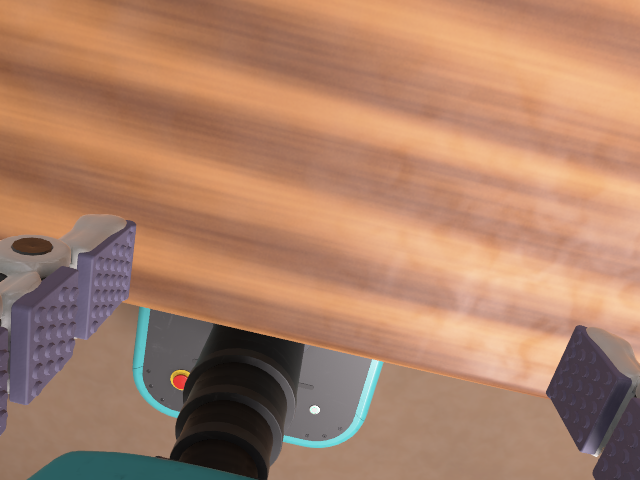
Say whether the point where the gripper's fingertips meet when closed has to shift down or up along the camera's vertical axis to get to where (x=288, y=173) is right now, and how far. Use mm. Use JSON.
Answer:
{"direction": "up", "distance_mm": 62}

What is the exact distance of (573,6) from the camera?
1.052ft

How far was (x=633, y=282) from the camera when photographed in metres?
0.380

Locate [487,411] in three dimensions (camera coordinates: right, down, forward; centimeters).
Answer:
(40.8, 41.8, 135.7)

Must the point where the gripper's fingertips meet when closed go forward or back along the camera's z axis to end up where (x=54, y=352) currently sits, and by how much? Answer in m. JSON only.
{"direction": "back", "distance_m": 0.036}

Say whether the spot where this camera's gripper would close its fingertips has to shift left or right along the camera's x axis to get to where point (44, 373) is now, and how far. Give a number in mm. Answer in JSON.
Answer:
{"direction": "left", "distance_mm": 62}

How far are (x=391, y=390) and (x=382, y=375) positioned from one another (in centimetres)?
4.8

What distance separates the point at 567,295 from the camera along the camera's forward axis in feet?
1.267

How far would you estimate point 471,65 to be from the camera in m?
0.335

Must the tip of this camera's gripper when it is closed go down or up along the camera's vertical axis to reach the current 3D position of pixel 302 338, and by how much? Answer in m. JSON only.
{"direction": "down", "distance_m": 0.055}

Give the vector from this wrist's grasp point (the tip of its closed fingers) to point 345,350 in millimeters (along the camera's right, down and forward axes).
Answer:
(11, 64, 267)

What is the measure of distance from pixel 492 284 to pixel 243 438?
0.397 meters

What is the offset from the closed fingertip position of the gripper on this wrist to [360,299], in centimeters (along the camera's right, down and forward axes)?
(2.1, 2.4, 24.9)

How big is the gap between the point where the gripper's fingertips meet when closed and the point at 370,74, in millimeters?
228

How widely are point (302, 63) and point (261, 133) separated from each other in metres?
0.051

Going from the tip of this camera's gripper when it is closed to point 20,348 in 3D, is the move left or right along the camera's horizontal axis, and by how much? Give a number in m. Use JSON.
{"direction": "left", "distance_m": 0.062}

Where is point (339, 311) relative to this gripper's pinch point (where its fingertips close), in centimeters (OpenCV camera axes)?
(0.6, 3.3, 25.3)

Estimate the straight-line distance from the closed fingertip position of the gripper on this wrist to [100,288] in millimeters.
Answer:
62

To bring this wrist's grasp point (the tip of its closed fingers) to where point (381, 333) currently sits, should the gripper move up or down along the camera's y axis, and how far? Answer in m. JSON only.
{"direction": "down", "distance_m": 0.050}

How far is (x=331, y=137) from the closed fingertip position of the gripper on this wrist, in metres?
0.224
